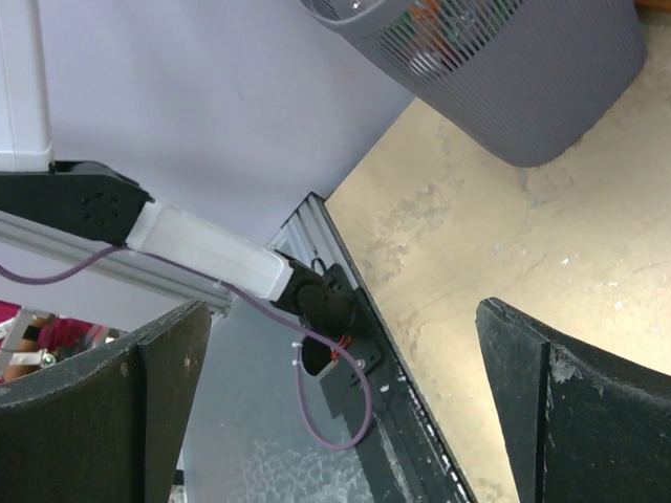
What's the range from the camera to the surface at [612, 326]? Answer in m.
Roughly 0.42 m from the viewpoint.
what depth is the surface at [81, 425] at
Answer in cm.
The depth is 8 cm.
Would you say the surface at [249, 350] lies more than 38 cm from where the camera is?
yes
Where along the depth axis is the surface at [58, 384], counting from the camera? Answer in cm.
Roughly 8 cm from the viewpoint.
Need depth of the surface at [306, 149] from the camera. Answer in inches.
Approximately 32 in.
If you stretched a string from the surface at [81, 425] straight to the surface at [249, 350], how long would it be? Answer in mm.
It's about 779 mm.
